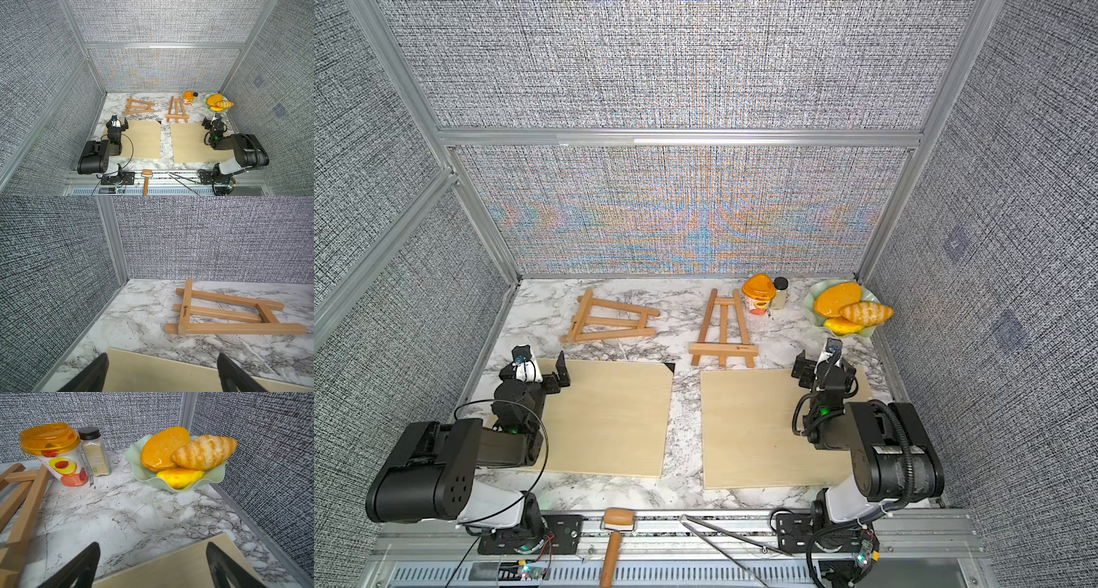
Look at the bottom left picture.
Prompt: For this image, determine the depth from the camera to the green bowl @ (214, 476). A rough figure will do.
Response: The depth is 219 millimetres.

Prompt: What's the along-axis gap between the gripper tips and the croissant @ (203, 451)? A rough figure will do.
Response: About 169 millimetres.

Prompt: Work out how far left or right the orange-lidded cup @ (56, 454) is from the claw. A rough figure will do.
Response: Best guess: 186 millimetres left.

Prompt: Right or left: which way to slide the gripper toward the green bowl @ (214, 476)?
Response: The green bowl @ (214, 476)? right.

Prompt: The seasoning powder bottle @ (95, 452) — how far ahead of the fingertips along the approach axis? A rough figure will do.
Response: About 199 millimetres.

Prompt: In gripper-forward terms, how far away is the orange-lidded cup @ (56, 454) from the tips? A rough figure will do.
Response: 147 millimetres ahead.

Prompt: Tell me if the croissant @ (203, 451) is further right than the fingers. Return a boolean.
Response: True

